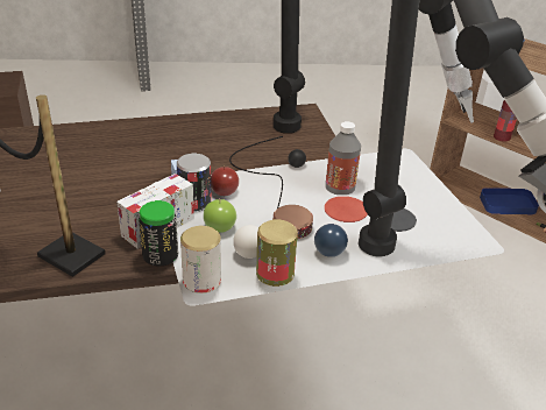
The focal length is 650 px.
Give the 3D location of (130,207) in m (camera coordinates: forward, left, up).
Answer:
(1.269, 0.283, -0.006)

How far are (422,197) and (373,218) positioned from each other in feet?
0.883

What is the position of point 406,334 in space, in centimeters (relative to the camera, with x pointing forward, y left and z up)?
(203.9, -41.4, -40.5)

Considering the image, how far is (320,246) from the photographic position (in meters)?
1.280

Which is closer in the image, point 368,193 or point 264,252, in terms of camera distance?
point 264,252

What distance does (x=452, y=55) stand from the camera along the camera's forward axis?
1329mm

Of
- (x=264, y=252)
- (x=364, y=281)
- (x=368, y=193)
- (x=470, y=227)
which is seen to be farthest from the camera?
(x=364, y=281)

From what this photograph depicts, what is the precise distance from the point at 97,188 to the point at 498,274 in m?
1.465

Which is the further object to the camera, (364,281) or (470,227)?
(364,281)

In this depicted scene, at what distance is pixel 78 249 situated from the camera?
4.176 feet

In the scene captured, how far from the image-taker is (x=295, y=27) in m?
1.584

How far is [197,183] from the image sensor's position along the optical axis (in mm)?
1375

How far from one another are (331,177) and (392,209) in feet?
0.821

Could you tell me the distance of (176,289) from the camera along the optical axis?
215.8 centimetres

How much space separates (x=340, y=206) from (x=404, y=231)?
15.0cm

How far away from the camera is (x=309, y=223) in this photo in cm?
134.8

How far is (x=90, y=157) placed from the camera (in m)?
1.592
